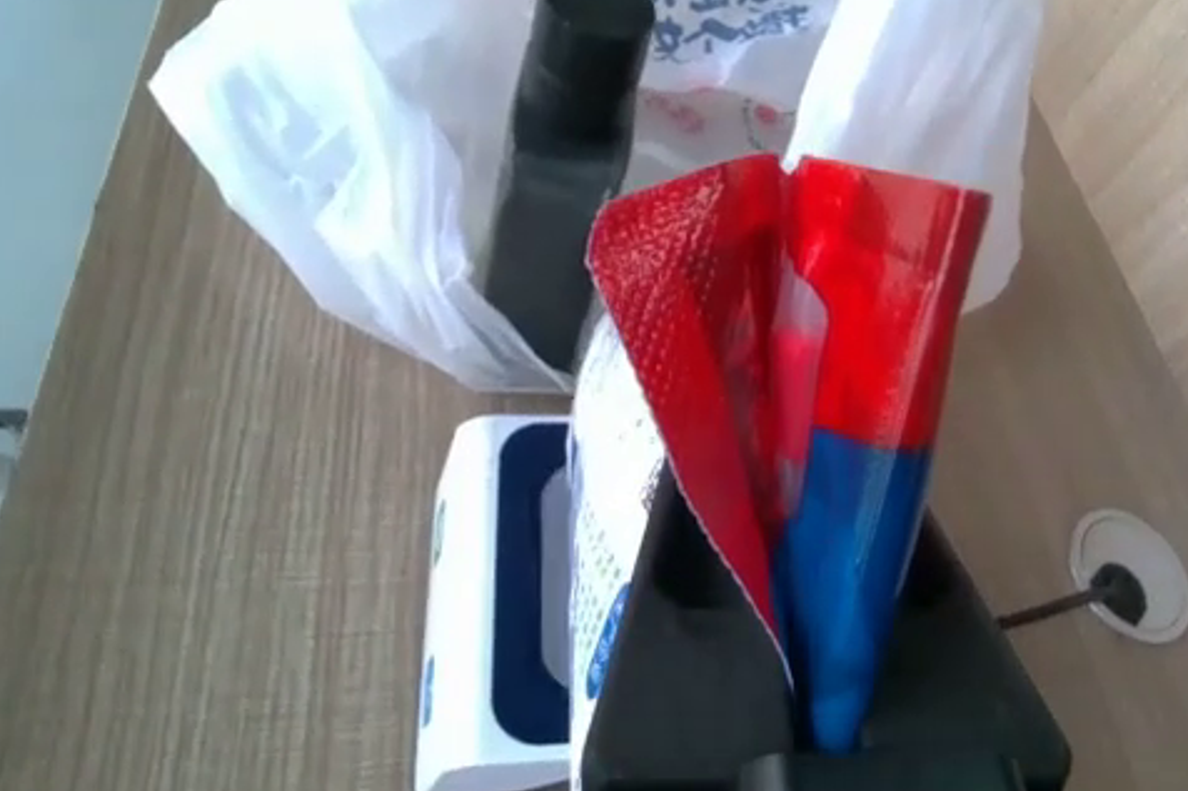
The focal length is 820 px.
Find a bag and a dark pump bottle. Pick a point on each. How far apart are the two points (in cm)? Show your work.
Bag: pixel (330, 88), depth ≈ 24.6 cm
Dark pump bottle: pixel (570, 148), depth ≈ 22.6 cm
Gap across the image ≈ 8.0 cm
Depth gap = 24.6 − 22.6 = 2.0 cm
Total distance = √(gap across the image² + depth gap²) = √(8.0² + 2.0²) = 8.2 cm
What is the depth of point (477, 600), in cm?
19.8
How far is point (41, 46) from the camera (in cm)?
122.2
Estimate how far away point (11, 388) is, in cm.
96.2
